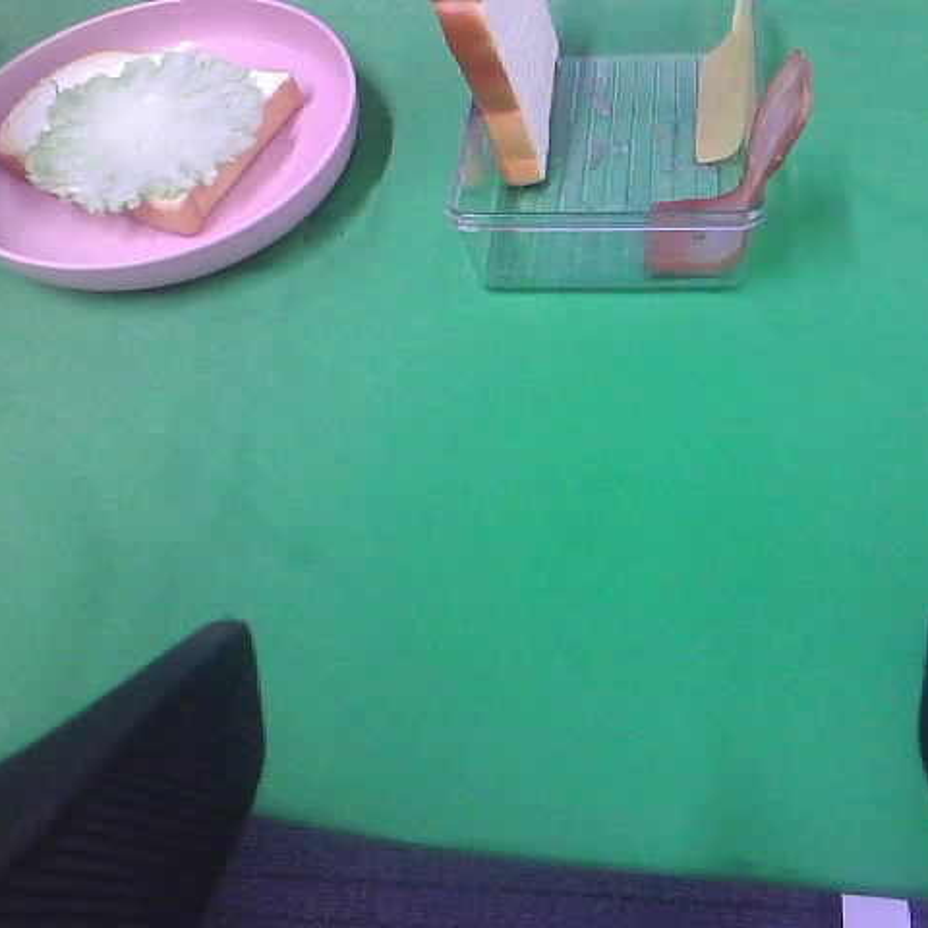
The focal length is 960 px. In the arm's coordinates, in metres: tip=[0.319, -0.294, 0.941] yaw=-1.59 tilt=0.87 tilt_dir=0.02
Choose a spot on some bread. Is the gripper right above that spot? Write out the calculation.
Bread: pixel (501, 39)
Spot straight below the gripper: (593, 852)
Gap right in the picture ≈ -0.037 m
Gap up in the picture ≈ 0.318 m
Picture right, in the arm's axes = (cos(yaw), sin(yaw)) = (cos(-1.59), sin(-1.59)) = (-0.019, -1.000)
Picture up, in the arm's axes = (-sin(yaw), cos(yaw)) = (1.000, -0.019)
Move = gap right * picture right + gap up * picture up = -0.037 * (-0.019, -1.000) + 0.318 * (1.000, -0.019) = (0.319, 0.031) m
Target = tip + move = (0.319, -0.294) + (0.319, 0.031) = (0.638, -0.263) m
Distance to move = sqrt(0.319^2 + 0.031^2) = 0.321 m
Lined up (within 0.02 m)? 0.321 >= 0.02, so no
